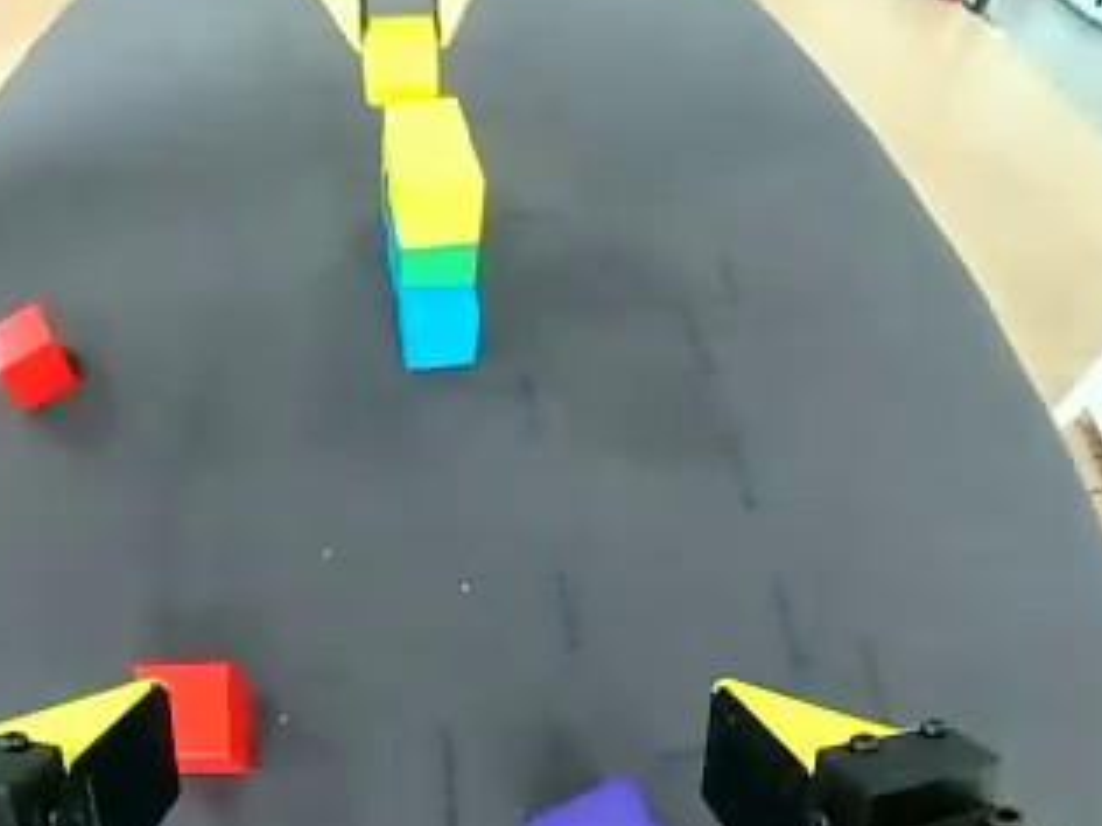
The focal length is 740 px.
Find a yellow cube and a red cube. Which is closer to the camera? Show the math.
Yellow cube: pixel (432, 176), depth ≈ 24.8 cm
Red cube: pixel (36, 369), depth ≈ 27.8 cm
Compare the depths: 24.8 < 27.8
Answer: yellow cube
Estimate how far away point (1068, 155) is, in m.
2.13
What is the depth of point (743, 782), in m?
0.09
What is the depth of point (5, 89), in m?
0.47
